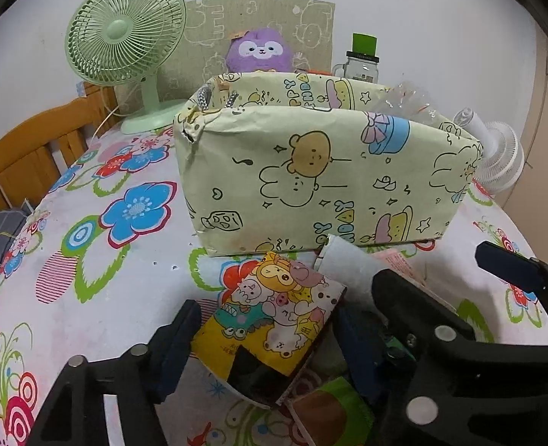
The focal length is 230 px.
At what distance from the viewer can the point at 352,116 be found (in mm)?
93

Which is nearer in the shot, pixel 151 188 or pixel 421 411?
pixel 421 411

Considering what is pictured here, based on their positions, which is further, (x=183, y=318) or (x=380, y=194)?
(x=380, y=194)

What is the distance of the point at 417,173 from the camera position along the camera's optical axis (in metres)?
0.116

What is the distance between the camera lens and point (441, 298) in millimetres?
132

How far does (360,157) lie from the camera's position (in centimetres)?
10.6

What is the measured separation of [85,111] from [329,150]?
0.652 meters

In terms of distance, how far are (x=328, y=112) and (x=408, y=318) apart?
0.284 feet

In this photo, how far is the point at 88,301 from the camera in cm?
12.3

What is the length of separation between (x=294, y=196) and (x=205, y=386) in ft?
0.362

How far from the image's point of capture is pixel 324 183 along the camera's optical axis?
0.116m

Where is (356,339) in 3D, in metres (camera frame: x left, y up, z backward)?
(-0.032, -0.043, -0.076)

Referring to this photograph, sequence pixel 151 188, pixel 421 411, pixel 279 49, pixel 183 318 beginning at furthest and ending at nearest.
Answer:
pixel 279 49 > pixel 151 188 > pixel 183 318 > pixel 421 411

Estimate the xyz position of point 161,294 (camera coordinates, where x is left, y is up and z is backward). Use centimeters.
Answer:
(7.3, -4.5, -13.4)

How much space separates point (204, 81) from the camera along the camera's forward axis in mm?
483

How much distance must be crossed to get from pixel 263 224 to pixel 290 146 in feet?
0.165

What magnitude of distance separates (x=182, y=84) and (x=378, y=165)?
558 mm

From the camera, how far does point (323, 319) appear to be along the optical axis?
0.102 meters

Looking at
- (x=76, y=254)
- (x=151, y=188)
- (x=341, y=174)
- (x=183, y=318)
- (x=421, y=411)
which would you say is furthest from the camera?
(x=151, y=188)

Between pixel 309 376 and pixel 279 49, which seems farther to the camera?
pixel 279 49

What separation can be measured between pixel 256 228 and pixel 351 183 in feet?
0.192

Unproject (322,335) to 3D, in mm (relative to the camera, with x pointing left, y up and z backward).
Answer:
(-25, -56, -106)

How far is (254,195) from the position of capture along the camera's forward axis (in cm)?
11.6
